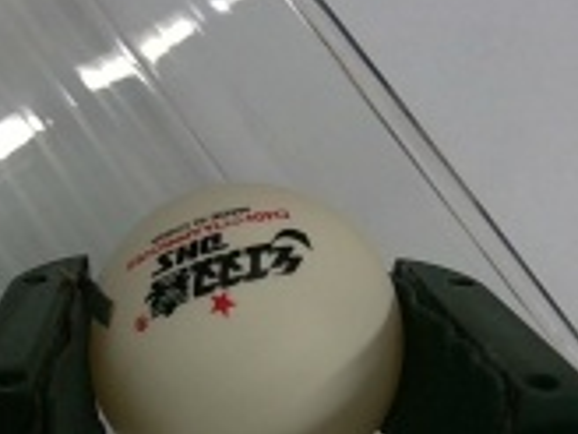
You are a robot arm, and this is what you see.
When pixel (89, 82) and the white ping-pong ball located at (244, 340) are compared by distance to the camera, the closer is the white ping-pong ball located at (244, 340).
The Euclidean distance from pixel (537, 291) to the white ping-pong ball located at (244, 340) measures 12.7 cm.
From the lens, pixel (230, 326) is about 7.6 cm away.
